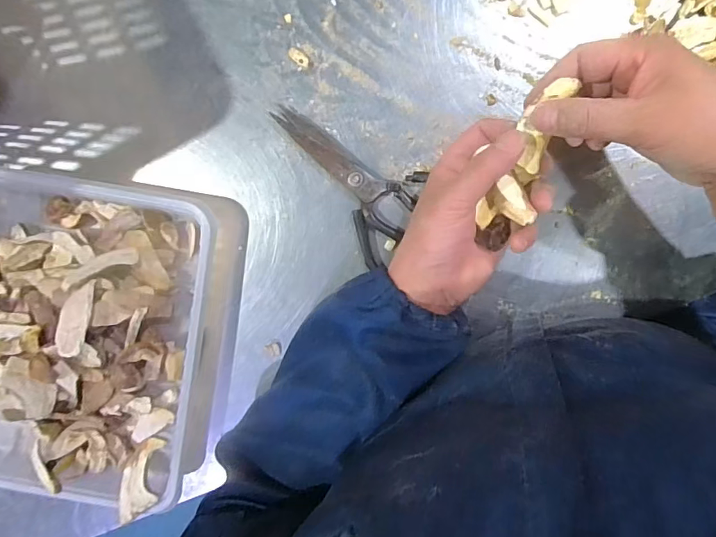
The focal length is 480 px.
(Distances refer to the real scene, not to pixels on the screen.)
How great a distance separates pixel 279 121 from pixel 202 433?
10.98 inches

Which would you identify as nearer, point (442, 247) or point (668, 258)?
point (442, 247)

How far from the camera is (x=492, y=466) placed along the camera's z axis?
208 millimetres

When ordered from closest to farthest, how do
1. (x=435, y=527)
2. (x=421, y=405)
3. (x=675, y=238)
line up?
(x=435, y=527), (x=421, y=405), (x=675, y=238)

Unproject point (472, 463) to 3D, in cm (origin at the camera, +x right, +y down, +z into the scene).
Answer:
(5.2, 8.6, 21.3)

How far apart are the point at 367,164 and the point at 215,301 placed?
17.4cm

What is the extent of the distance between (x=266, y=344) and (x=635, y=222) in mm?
325

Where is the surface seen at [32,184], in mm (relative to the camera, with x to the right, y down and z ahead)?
(-272, -73, 438)

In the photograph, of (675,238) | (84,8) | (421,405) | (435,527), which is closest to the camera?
(435,527)

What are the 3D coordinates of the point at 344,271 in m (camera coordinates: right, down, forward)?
(-0.009, 0.002, 0.409)

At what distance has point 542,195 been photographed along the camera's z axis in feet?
1.012

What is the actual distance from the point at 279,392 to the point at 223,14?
30.6 centimetres

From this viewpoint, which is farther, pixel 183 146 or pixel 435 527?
pixel 183 146

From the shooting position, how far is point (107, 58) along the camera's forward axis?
417mm

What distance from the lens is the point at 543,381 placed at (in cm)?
25.3

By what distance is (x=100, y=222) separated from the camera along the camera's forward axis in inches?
16.42

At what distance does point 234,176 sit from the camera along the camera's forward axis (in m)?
0.411

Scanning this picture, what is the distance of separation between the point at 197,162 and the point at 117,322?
0.141 meters

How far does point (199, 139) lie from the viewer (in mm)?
412

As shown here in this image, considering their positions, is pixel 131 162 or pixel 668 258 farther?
pixel 131 162

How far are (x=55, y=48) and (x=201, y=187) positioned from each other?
17.0 centimetres

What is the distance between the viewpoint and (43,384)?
400mm

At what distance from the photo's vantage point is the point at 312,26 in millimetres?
386
